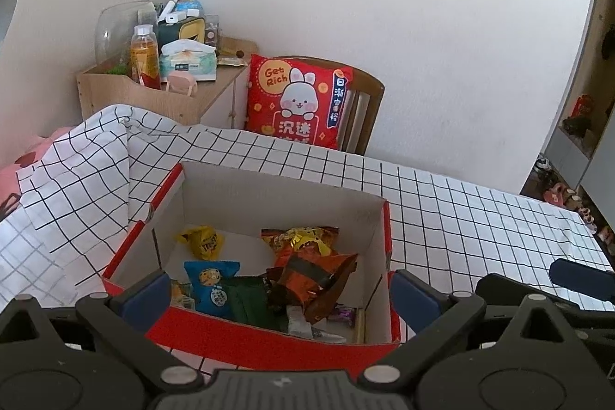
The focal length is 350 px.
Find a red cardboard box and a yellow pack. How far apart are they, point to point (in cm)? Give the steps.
Red cardboard box: at (386, 220), depth: about 40.2 cm
Yellow pack: at (203, 243), depth: about 43.9 cm
Gap in the image plane: about 22.9 cm
Depth gap = 43.9 - 40.2 = 3.7 cm
Total distance = sqrt(gap in the image plane^2 + depth gap^2) = sqrt(22.9^2 + 3.7^2) = 23.2 cm
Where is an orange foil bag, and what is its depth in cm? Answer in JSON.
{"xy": [312, 275], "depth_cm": 32.1}
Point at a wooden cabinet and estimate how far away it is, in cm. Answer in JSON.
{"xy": [164, 94], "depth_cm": 71.0}
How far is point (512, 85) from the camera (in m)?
1.089
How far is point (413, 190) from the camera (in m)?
0.637
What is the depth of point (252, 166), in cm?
64.3
